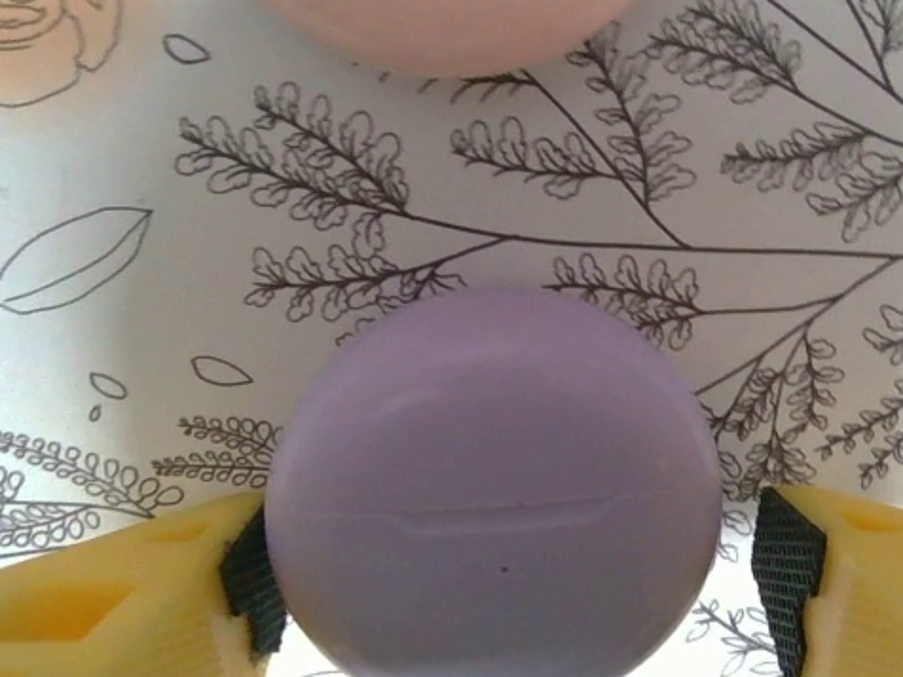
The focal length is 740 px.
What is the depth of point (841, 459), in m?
0.10
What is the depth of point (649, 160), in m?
0.09
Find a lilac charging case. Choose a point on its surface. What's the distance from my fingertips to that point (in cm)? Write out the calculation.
Where the fingertips would meet: pixel (525, 524), depth ≈ 9.3 cm
Lilac charging case: pixel (496, 494), depth ≈ 7.4 cm
Forward = object depth - fingertip depth = 7.4 - 9.3 = -1.9 cm
Right of the fingertips ≈ -0.3 cm
Down from the fingertips ≈ -1.0 cm
Distance = √(forward² + right² + down²) = √((-1.9)² + (-0.3)² + (-1.0)²) = 2.2 cm
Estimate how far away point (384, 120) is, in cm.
8.2
